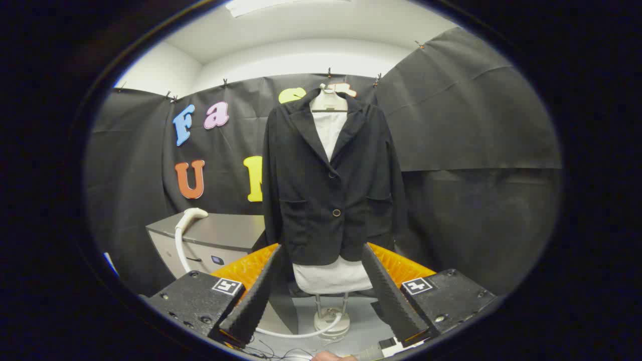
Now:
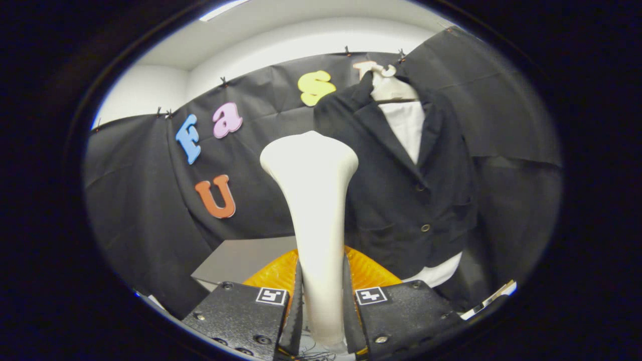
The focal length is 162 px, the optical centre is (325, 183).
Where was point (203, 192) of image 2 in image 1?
[180, 172]
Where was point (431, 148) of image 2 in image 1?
[344, 144]
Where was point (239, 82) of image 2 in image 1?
[236, 86]
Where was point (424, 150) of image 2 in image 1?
[338, 146]
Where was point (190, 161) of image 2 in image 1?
[178, 143]
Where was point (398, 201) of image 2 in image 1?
[308, 181]
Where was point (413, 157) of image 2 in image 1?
[328, 151]
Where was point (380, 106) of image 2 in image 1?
[313, 113]
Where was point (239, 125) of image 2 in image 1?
[225, 121]
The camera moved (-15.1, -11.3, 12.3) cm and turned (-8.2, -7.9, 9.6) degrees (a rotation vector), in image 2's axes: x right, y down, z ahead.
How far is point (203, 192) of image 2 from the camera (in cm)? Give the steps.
Same point in image 1: (180, 172)
Lens distortion: too large to triangulate
Depth ≈ 81.8 cm
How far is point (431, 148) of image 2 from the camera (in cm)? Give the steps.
Same point in image 1: (344, 144)
Lens distortion: too large to triangulate
Depth ≈ 30.9 cm
